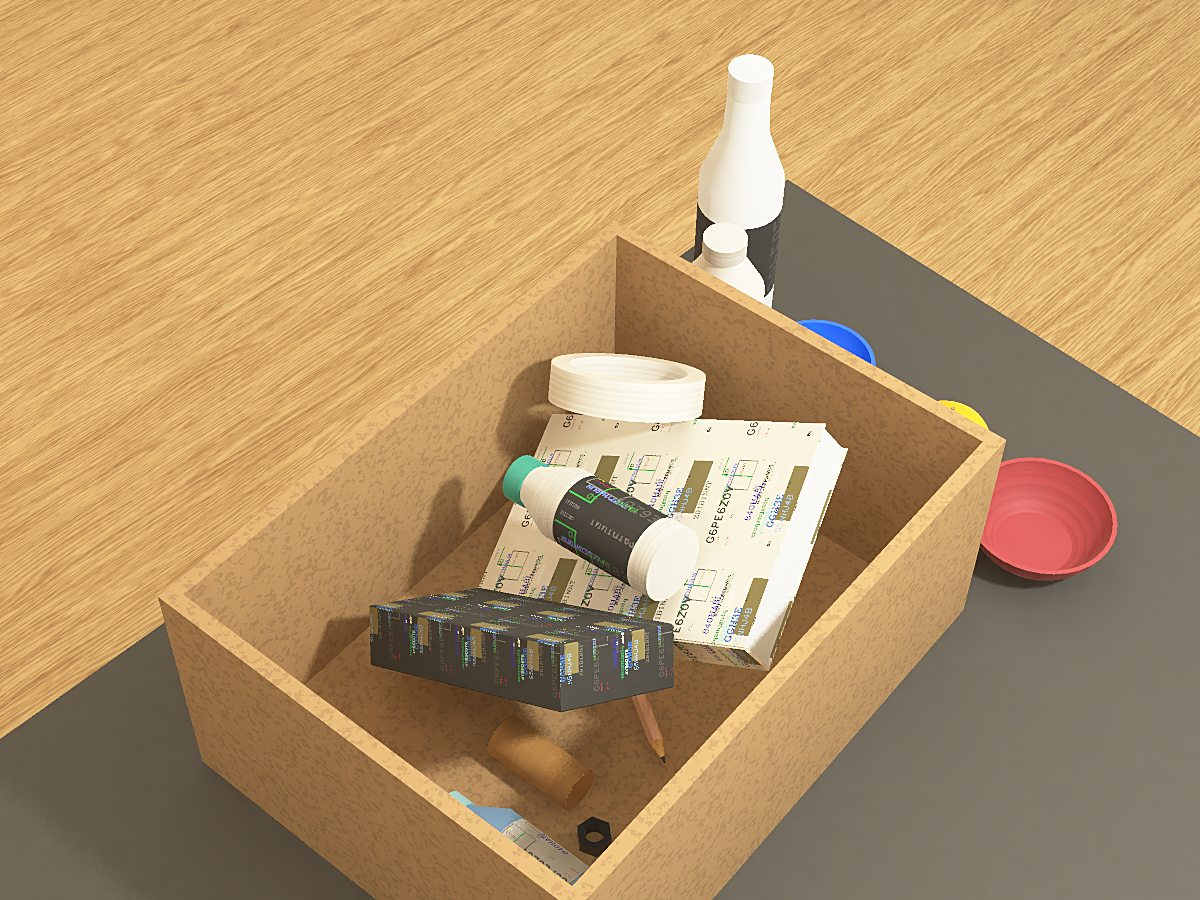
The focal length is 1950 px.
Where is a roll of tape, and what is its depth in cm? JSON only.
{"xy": [626, 393], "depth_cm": 119.4}
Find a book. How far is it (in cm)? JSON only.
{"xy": [712, 492], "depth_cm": 118.0}
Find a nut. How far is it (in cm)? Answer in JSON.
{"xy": [593, 827], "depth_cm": 116.5}
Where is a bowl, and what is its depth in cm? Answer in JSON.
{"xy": [1047, 520], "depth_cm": 132.9}
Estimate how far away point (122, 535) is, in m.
2.466
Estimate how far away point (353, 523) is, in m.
1.184
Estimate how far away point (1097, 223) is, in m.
2.866
